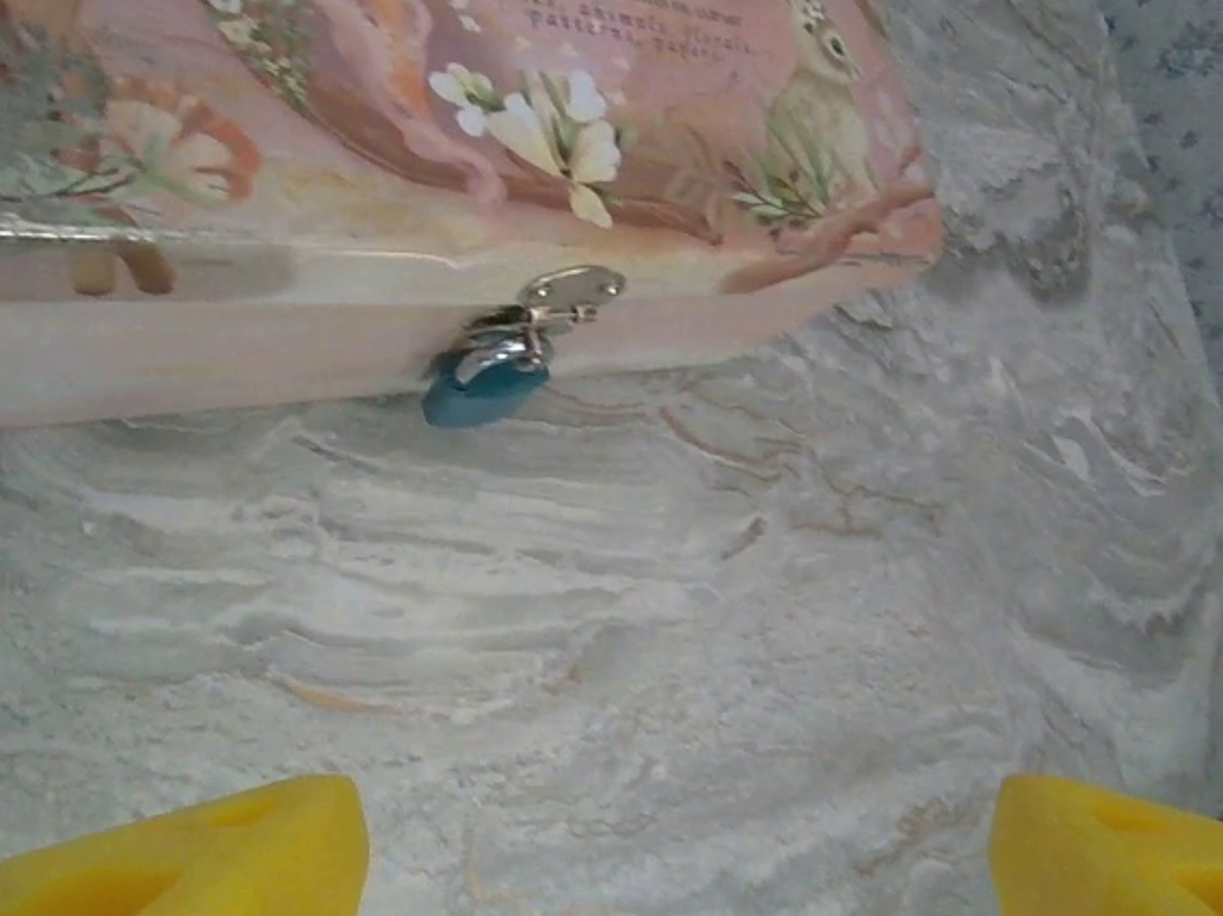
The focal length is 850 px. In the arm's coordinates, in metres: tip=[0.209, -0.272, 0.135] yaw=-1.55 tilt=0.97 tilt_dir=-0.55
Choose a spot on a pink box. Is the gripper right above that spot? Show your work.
Pink box: pixel (396, 115)
Going straight down, the gripper lands at: (331, 801)
Gap right in the picture ≈ -0.030 m (measured parallel to the ground, though from here the point appears right of the landing spot)
Gap up in the picture ≈ 0.104 m
Picture right, in the arm's axes = (cos(yaw), sin(yaw)) = (cos(-1.55), sin(-1.55)) = (0.021, -1.000)
Picture up, in the arm's axes = (-sin(yaw), cos(yaw)) = (1.000, 0.021)
Move = gap right × picture right + gap up × picture up = -0.030 × (0.021, -1.000) + 0.104 × (1.000, 0.021) = (0.103, 0.032) m
Goal = tip + move = (0.209, -0.272) + (0.103, 0.032) = (0.312, -0.240) m
Distance to move = √(0.103² + 0.032²) = 0.108 m
Lined up (within 0.02 m)? 0.108 ≥ 0.02, so no
